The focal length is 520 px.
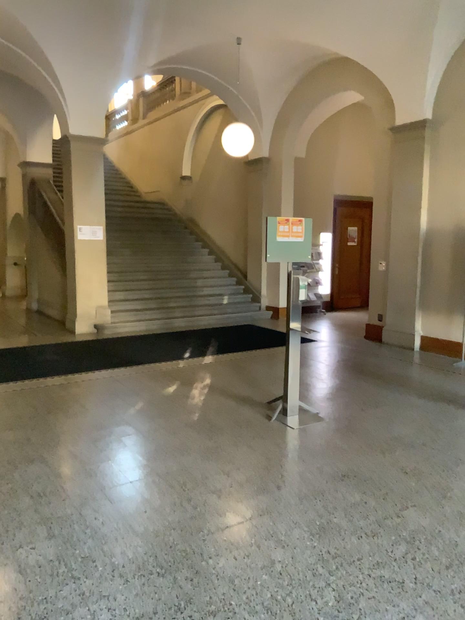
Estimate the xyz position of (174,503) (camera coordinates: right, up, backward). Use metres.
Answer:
(-0.34, -1.21, -3.11)

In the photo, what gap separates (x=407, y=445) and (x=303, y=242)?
1.92 m

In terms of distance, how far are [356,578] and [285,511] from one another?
66cm

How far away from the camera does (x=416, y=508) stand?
3094mm

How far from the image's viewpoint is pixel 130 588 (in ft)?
7.74

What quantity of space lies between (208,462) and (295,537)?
1.06 meters

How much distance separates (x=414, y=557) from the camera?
2.63m

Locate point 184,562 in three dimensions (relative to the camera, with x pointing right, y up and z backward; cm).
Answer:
(-23, -128, -256)

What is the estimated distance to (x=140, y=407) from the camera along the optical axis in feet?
16.1

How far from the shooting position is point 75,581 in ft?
7.86

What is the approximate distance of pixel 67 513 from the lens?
2.98 metres

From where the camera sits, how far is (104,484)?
334 cm

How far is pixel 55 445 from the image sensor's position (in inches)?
155

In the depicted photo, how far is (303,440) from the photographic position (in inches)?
162

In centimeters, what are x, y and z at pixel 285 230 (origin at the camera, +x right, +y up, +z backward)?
(48, 65, -457)
